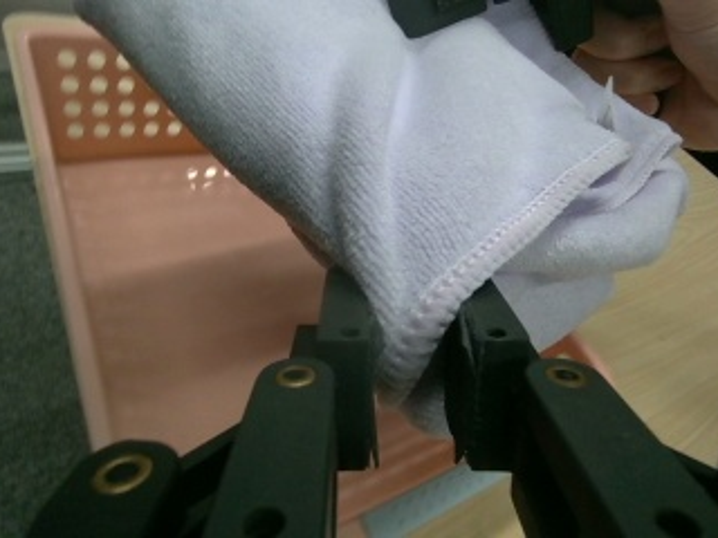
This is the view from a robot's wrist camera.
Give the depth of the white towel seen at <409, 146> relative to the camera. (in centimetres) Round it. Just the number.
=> 12
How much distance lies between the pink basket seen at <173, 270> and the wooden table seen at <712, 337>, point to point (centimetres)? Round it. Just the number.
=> 45
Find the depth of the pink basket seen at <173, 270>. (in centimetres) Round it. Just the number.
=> 29
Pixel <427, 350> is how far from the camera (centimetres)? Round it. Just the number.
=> 9
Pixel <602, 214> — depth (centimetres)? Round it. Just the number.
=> 13
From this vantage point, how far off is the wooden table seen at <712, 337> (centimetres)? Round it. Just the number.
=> 43
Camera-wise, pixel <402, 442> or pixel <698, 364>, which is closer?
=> pixel <402, 442>
